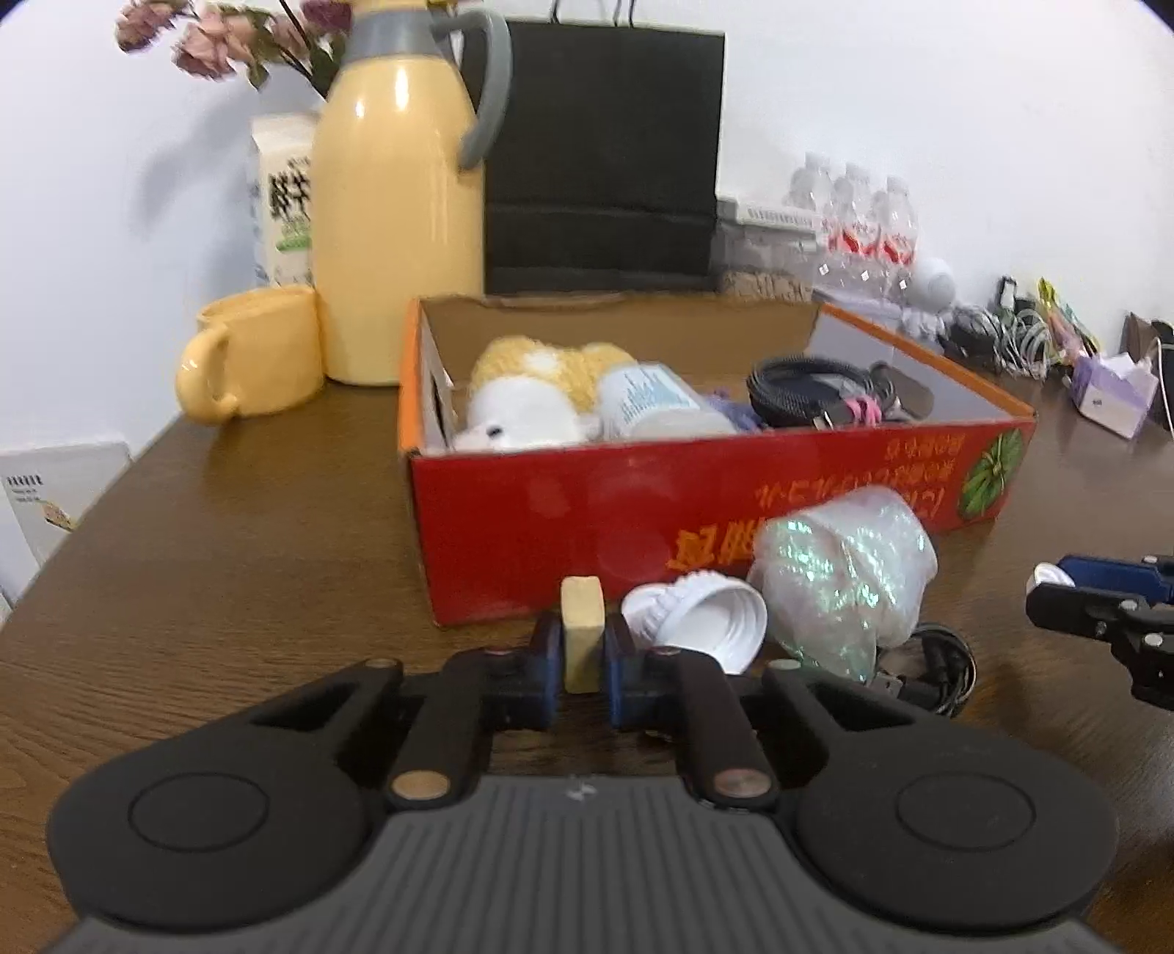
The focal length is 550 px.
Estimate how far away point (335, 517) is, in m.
0.246
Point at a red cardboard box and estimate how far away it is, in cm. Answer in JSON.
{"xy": [588, 514], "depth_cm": 17.4}
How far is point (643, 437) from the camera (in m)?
0.192
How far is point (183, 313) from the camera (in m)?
0.554
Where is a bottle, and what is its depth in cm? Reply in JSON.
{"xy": [654, 401], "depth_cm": 20.6}
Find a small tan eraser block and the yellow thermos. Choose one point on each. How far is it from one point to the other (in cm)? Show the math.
Small tan eraser block: pixel (582, 632), depth: about 13.0 cm
Yellow thermos: pixel (397, 221), depth: about 32.8 cm
Gap across the image: about 25.2 cm
Depth gap = 32.8 - 13.0 = 19.8 cm
Straight-line distance = sqrt(gap across the image^2 + depth gap^2) = sqrt(25.2^2 + 19.8^2) = 32.0 cm
